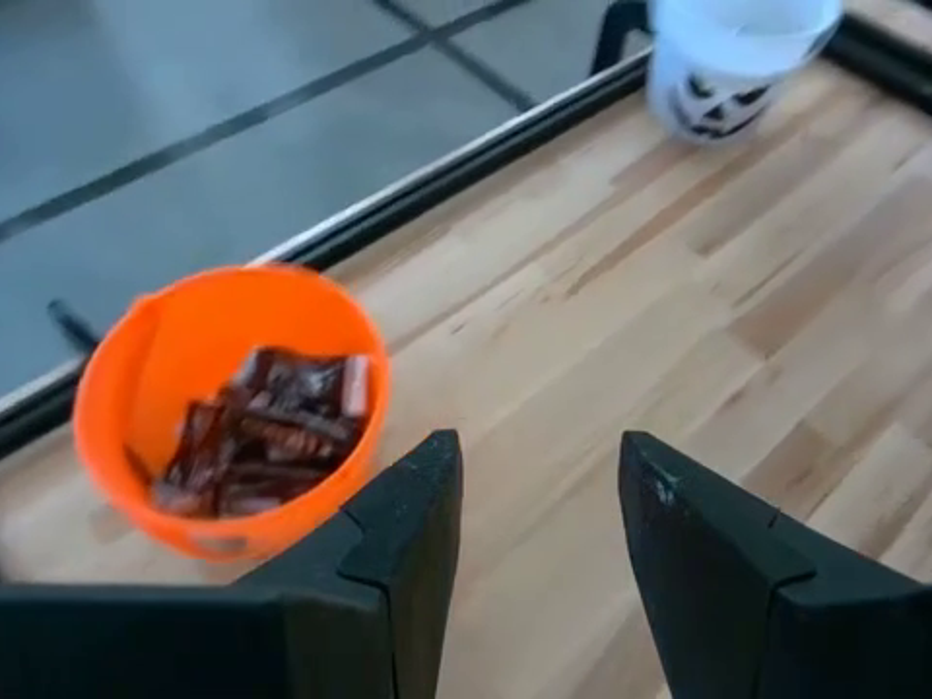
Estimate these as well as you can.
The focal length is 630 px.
How far should the end effector advance along its axis to be level with the orange cup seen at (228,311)? 9.7 inches
